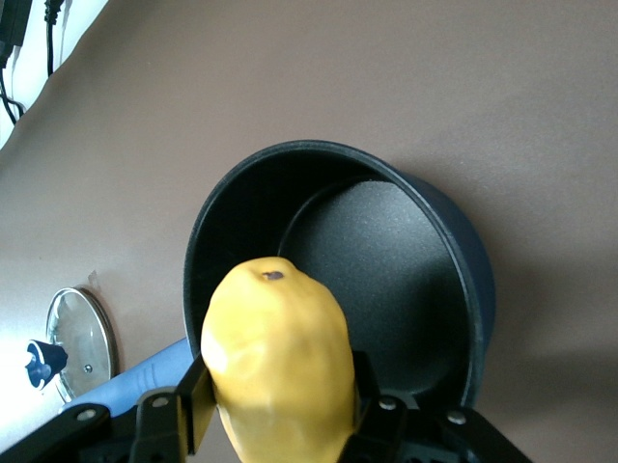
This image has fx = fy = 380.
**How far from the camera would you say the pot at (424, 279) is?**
231 millimetres

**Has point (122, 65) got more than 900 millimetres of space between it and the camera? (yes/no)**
no

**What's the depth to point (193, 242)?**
232 millimetres

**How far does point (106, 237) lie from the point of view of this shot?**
460 millimetres

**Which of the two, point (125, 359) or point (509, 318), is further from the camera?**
point (125, 359)

